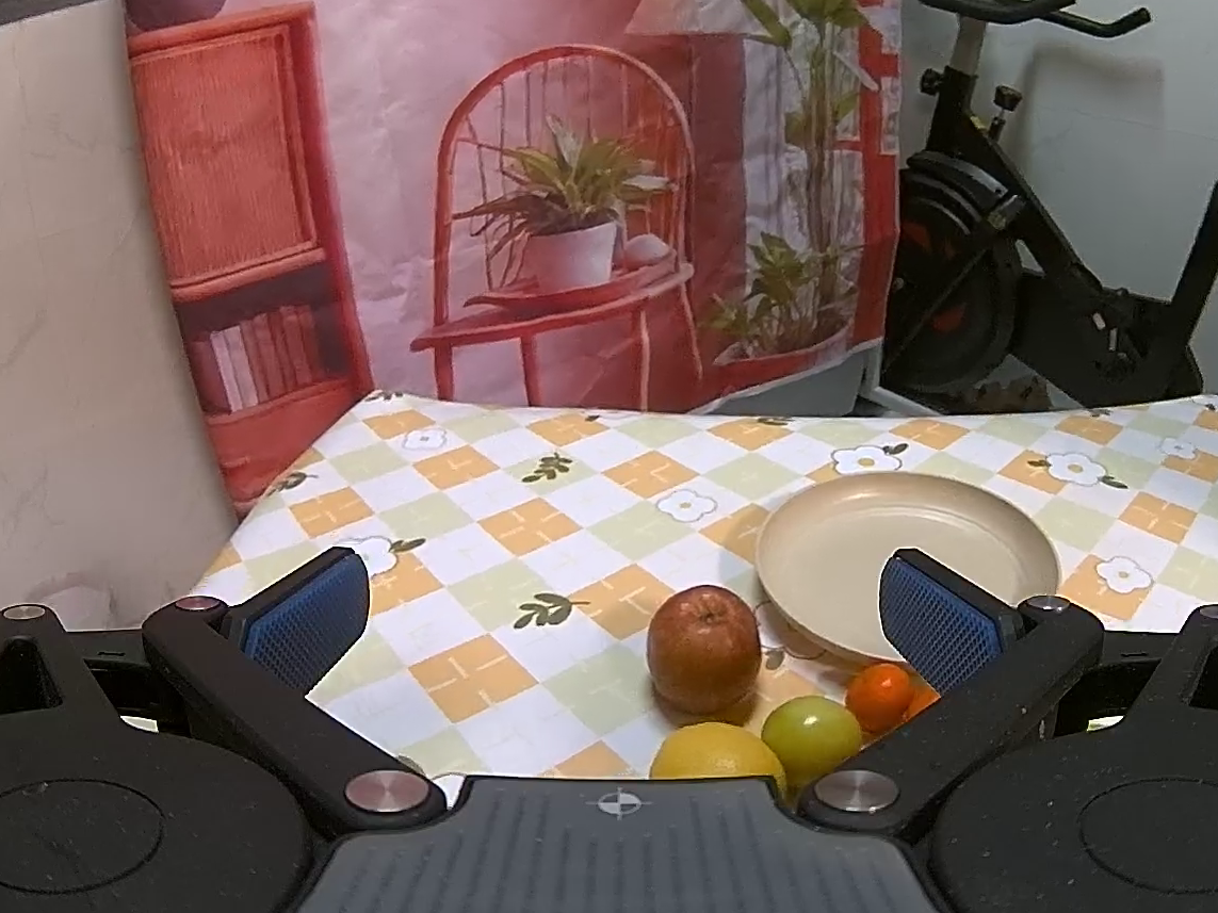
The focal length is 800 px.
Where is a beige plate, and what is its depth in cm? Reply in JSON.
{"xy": [824, 550], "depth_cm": 50.2}
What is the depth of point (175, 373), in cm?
108.1
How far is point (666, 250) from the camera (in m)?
1.19
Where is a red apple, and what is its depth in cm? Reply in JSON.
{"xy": [704, 641], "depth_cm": 37.8}
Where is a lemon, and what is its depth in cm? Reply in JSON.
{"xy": [711, 747], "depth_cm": 31.1}
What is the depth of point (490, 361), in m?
1.07
